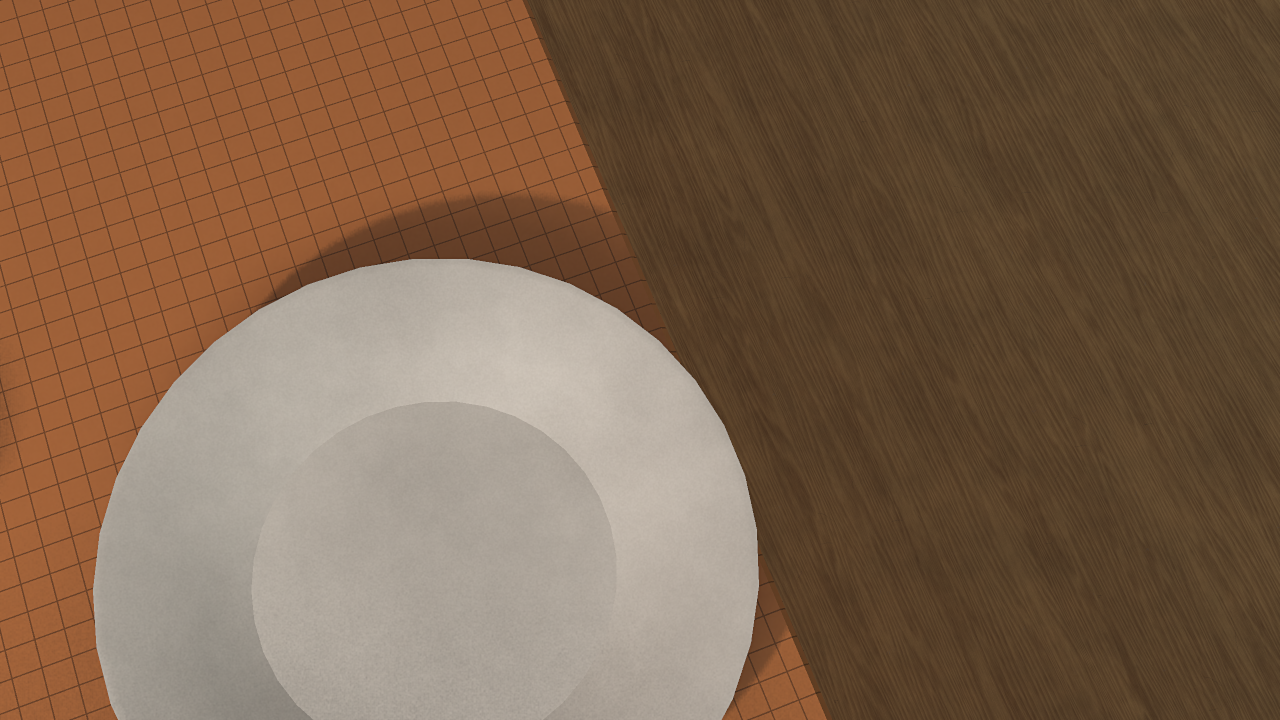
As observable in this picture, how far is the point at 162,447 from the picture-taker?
0.481m

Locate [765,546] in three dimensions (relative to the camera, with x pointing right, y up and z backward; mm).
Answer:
(92, -137, -1131)

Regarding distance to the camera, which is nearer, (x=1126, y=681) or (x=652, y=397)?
(x=652, y=397)

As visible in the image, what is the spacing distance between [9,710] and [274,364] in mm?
132

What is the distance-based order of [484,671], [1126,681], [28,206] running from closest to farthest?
[484,671], [28,206], [1126,681]

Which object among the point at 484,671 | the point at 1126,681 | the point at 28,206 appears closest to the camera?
the point at 484,671

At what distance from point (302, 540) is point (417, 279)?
0.299ft

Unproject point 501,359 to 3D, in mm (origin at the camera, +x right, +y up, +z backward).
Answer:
(-45, 0, -503)

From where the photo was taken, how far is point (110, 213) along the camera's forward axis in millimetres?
531

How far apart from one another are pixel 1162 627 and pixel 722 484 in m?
0.743

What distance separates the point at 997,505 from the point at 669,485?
711 mm

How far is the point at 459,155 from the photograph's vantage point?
0.541m

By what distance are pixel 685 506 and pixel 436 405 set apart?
0.089 meters

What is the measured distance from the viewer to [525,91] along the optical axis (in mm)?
551

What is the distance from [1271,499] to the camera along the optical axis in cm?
115.0

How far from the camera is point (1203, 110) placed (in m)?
1.268

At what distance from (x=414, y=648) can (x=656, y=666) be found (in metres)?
0.075

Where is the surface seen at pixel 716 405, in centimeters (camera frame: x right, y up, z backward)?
(5.8, -3.5, -117.0)

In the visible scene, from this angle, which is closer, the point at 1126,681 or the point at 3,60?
the point at 3,60

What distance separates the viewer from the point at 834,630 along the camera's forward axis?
111.0cm

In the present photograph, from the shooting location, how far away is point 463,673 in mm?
473

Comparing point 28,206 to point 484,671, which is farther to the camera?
point 28,206

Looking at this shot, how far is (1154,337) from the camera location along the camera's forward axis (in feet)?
3.922
